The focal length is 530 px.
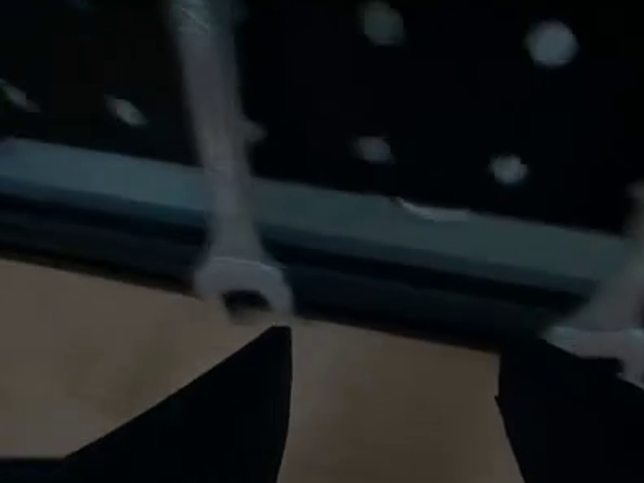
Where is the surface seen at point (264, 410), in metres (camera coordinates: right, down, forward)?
(-0.009, 0.026, 0.082)

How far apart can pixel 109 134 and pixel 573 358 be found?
0.12m

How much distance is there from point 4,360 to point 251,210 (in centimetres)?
9.4

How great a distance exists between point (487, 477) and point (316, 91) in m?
0.10

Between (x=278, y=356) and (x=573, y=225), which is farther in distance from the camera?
(x=573, y=225)

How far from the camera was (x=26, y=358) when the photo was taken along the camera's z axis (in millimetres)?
160

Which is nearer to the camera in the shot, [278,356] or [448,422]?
[278,356]

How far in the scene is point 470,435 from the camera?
5.56 inches

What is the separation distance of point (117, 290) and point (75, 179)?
3.7cm

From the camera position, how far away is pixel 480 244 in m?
0.14

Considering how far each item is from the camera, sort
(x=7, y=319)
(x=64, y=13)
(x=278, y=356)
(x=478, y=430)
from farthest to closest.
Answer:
1. (x=7, y=319)
2. (x=478, y=430)
3. (x=64, y=13)
4. (x=278, y=356)

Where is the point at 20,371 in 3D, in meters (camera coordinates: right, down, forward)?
(-0.089, 0.038, 0.158)

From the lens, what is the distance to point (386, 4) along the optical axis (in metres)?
0.10

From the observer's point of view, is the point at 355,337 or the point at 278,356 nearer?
the point at 278,356

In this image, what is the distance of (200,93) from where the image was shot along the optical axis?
0.347ft

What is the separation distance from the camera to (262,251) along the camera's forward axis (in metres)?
0.14

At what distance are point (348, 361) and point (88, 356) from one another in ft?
0.26

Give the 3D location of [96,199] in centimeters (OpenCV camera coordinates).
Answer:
(-6.9, -1.3, 16.5)

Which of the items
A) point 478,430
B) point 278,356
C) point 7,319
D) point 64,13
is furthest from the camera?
point 7,319

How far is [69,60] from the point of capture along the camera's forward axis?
126mm

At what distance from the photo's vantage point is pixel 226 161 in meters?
0.12

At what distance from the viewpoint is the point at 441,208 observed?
134 mm

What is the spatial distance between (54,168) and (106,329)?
51 mm
